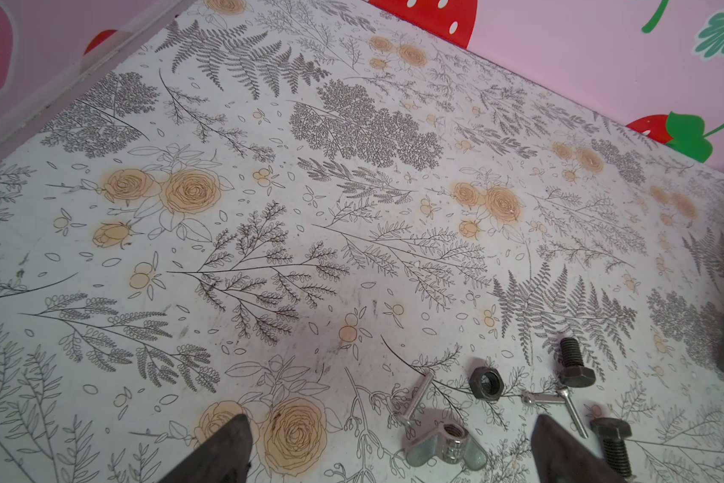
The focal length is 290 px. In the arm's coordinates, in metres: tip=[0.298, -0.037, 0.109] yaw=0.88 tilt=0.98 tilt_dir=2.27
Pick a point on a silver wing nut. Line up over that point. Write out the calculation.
Silver wing nut: pixel (447, 443)
Where the gripper would land: (355, 424)
Offset right in the image ≈ 0.055 m
Offset up in the image ≈ -0.009 m
Image right, in the arm's axes = (cos(yaw), sin(yaw)) = (cos(0.88), sin(0.88)) = (0.637, 0.771)
Image up, in the arm's axes = (-sin(yaw), cos(yaw)) = (-0.771, 0.637)
Move = offset right × image right + offset up × image up = 0.055 × (0.637, 0.771) + (-0.009) × (-0.771, 0.637) = (0.042, 0.037) m
Goal = tip + move = (0.298, -0.037) + (0.042, 0.037) = (0.340, 0.000) m
Distance to move = √(0.042² + 0.037²) = 0.056 m
Lined up before moving (within 0.02 m)? 0.056 ≥ 0.02, so no
